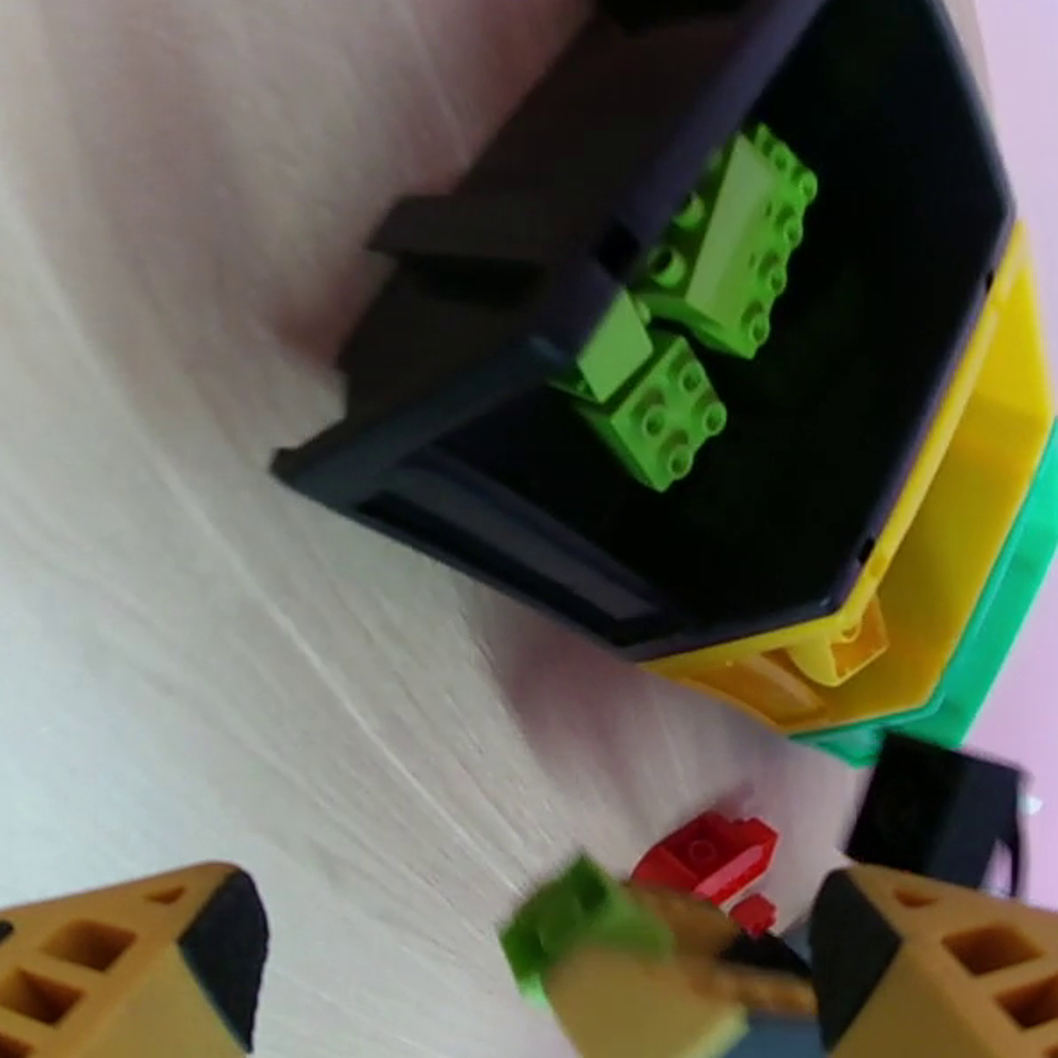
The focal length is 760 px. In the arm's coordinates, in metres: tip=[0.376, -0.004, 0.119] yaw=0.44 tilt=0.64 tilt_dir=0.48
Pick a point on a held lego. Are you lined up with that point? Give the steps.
Held lego: at (580, 912)
Where the gripper would land if lowered straight down: (260, 581)
Offset right in the image ≈ 0.029 m
Offset up in the image ≈ -0.053 m
Image right, in the arm's axes = (cos(yaw), sin(yaw)) = (cos(0.44), sin(0.44)) = (0.905, 0.426)
Image up, in the arm's axes = (-sin(yaw), cos(yaw)) = (-0.426, 0.905)
Move = offset right · image right + offset up · image up = 0.029 · (0.905, 0.426) + (-0.053) · (-0.426, 0.905) = (0.049, -0.036) m
New position = tip + move = (0.376, -0.004) + (0.049, -0.036) = (0.425, -0.040) m
Length of the move = √(0.049² + (-0.036)²) = 0.061 m
Lined up (within 0.02 m)? 0.061 ≥ 0.02, so no
